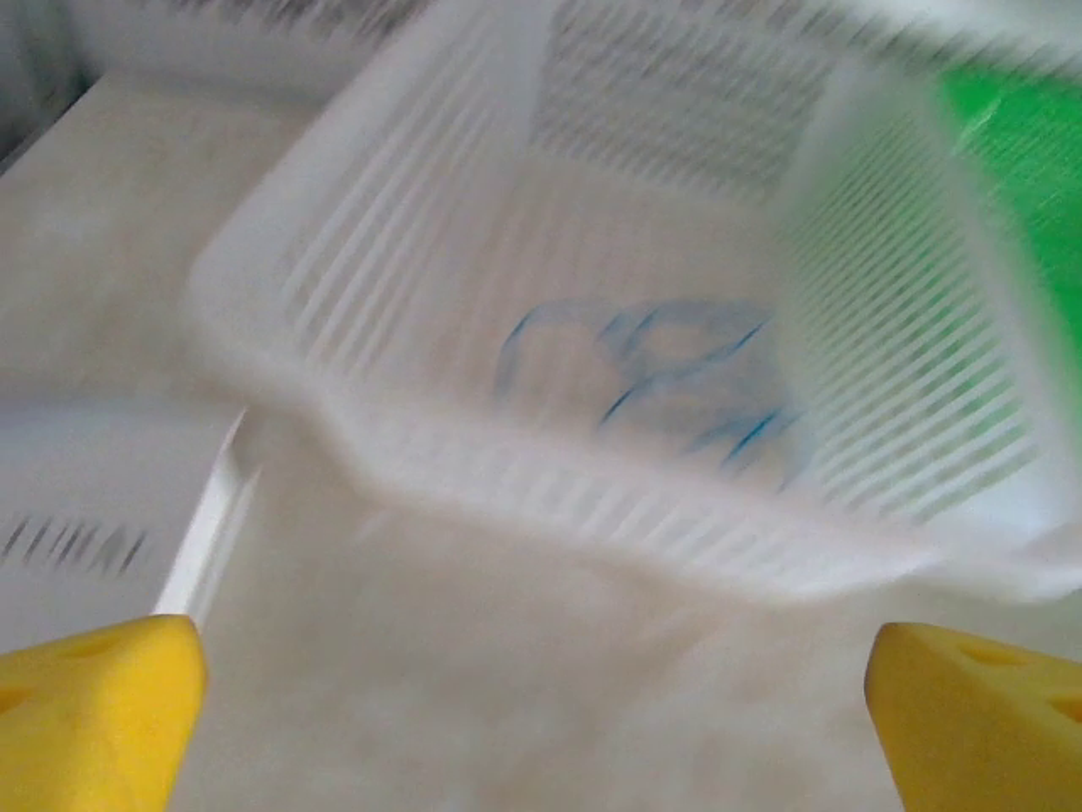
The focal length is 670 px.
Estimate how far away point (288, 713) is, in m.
0.210
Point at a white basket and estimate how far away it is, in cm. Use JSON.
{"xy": [457, 271], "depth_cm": 33.3}
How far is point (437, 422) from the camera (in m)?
0.172
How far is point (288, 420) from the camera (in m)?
0.281
